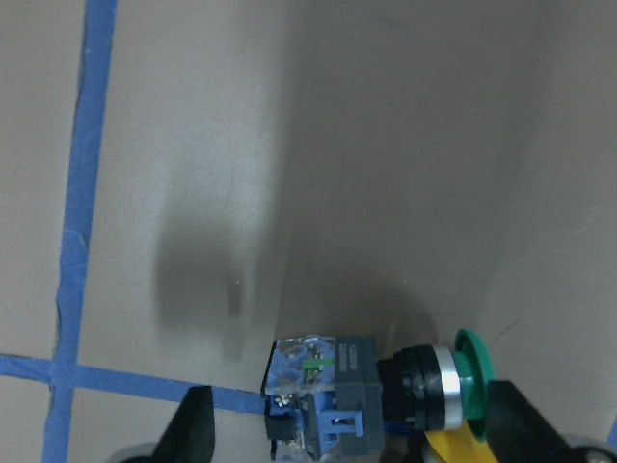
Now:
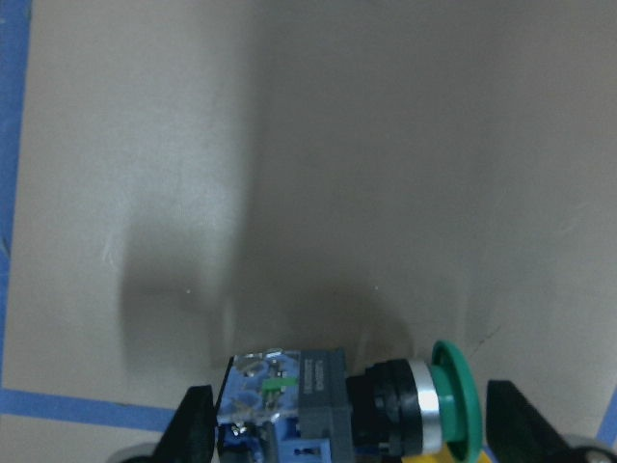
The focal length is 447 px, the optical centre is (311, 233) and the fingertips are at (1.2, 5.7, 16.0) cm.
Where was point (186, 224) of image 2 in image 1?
[237, 223]
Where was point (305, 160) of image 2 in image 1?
[340, 166]
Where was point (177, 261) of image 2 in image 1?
[228, 256]
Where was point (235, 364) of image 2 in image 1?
[278, 347]
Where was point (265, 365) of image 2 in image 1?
[304, 348]
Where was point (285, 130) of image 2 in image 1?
[324, 140]
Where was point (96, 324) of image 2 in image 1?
[159, 310]
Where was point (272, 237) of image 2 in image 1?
[310, 235]
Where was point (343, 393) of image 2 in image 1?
[374, 373]
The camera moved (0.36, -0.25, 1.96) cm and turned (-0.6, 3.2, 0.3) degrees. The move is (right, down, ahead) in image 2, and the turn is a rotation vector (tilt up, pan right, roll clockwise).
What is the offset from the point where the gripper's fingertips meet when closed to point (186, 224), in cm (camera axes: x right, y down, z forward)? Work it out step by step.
Match in image 1: (237, 223)
Lens distortion: small
With the camera's turn undone = (237, 223) rotated by (0.6, -3.2, -0.3) degrees = (211, 219)
Parallax in x = 211 − 186 = 25 px
Pixels from centre = 211 − 311 = -100 px
Depth = (focal length × move right − pixels from centre × move ahead) ÷ parallax = (447 × 0.36 − (-100) × 1.96) ÷ 25 = (160.92 − (-196)) ÷ 25 = 356.92 ÷ 25 = 14.3 cm
Right of the camera = (x − centre x) × depth ÷ focal length = (186 − 311) × 14.3 ÷ 447 = -4.0 cm
Down from the camera = (y − centre y) × depth ÷ focal length = (224 − 233) × 14.3 ÷ 447 = -0.3 cm
Offset = (right, down, depth) − fingertips = (-4.0, -0.3, 14.3) − (1.2, 5.7, 16.0) = (-5.2, -6.0, -1.7) cm
Between the fingers? no
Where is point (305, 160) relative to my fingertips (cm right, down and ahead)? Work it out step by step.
Match in image 1: (340, 166)
Lens distortion: small
With the camera's turn undone = (340, 166) rotated by (0.6, -3.2, -0.3) degrees = (315, 161)
Parallax in x = 315 − 305 = 10 px
Pixels from centre = 315 − 311 = 4 px
Depth = (focal length × move right − pixels from centre × move ahead) ÷ parallax = (447 × 0.36 − 4 × 1.96) ÷ 10 = (160.92 − 7.84) ÷ 10 = 153.08 ÷ 10 = 15.3 cm
Right of the camera = (x − centre x) × depth ÷ focal length = (305 − 311) × 15.3 ÷ 447 = -0.2 cm
Down from the camera = (y − centre y) × depth ÷ focal length = (160 − 233) × 15.3 ÷ 447 = -2.5 cm
Offset = (right, down, depth) − fingertips = (-0.2, -2.5, 15.3) − (1.2, 5.7, 16.0) = (-1.4, -8.2, -0.7) cm
Between the fingers? no
